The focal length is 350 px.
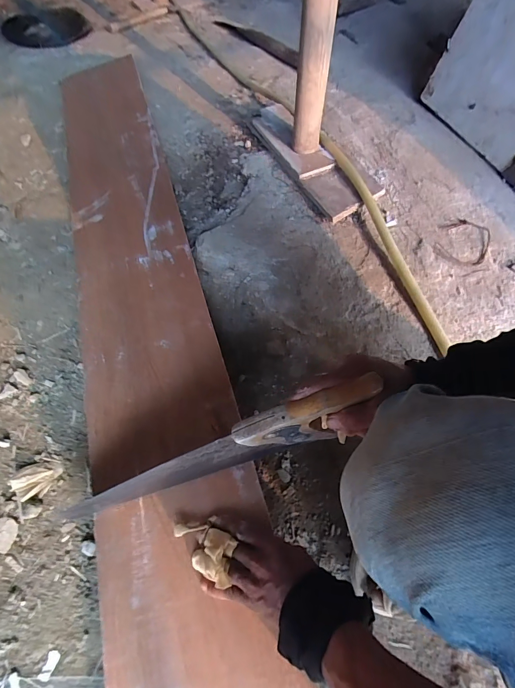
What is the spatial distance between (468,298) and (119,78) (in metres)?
1.212

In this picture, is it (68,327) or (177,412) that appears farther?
(68,327)

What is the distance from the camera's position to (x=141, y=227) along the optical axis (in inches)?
31.04

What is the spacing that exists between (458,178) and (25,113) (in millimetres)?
1338

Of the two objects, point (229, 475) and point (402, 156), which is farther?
point (402, 156)

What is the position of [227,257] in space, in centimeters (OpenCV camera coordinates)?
(-6.1, -17.8, 71.7)

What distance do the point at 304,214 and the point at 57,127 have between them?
913mm

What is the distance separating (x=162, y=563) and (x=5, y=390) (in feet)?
1.528

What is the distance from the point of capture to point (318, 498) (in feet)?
1.785

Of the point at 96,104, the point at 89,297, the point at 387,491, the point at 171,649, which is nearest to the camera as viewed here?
the point at 387,491

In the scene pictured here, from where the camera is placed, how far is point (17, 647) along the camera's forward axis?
49.1 centimetres

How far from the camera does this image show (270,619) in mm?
399

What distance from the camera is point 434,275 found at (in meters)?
0.680

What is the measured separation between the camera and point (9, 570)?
1.767 feet

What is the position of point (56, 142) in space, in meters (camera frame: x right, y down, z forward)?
(-0.618, -0.619, 1.070)

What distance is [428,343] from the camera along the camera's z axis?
1.986ft

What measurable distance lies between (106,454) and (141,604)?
20.7 cm

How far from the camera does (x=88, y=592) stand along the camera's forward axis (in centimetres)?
51.3

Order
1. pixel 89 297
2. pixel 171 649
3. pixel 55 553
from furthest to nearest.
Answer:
pixel 89 297
pixel 55 553
pixel 171 649

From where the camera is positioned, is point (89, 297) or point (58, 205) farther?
point (58, 205)

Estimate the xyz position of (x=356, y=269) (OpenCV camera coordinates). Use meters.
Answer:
(0.195, -0.147, 0.687)

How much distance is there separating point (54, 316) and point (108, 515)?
436 millimetres

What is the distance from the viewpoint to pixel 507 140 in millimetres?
828
